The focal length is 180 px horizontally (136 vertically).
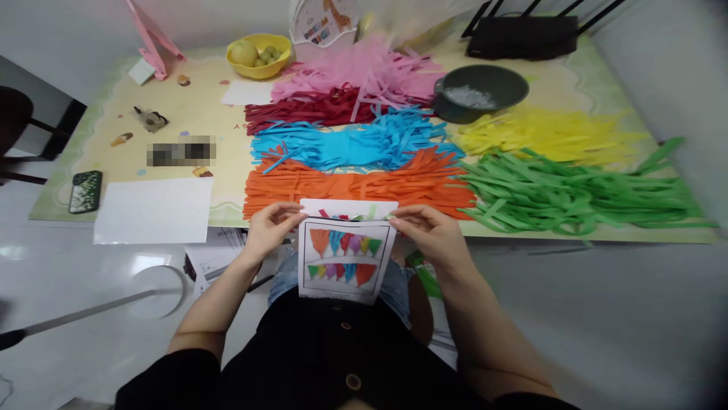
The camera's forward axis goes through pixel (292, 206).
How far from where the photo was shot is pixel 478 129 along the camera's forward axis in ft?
1.243

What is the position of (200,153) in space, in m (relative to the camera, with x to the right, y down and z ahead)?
(-0.243, -0.186, 0.479)

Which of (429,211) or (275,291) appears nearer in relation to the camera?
(429,211)

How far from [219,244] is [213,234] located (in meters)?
0.058

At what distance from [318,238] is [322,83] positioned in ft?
1.665

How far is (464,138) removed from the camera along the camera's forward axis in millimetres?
391

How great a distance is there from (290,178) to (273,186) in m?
0.045

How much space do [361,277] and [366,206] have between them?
0.176 m

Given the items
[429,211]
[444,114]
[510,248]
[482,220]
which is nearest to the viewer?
[429,211]

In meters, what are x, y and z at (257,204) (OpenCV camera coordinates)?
(-0.079, -0.006, 0.407)

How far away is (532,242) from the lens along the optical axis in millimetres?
694

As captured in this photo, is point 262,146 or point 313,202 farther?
point 262,146

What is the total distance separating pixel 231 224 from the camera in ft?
1.339

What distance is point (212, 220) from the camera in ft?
1.378

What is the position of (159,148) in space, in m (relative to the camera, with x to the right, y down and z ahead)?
(-0.363, -0.210, 0.493)

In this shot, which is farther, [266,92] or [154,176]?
[266,92]

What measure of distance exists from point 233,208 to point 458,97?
62.5 centimetres

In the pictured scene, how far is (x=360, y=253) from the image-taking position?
0.301 m

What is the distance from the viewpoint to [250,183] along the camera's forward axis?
16.97 inches

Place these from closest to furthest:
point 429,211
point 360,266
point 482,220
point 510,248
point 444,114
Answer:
point 429,211, point 360,266, point 482,220, point 444,114, point 510,248

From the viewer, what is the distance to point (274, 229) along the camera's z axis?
0.881 ft

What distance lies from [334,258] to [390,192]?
7.97 inches

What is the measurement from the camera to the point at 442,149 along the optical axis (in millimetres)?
389
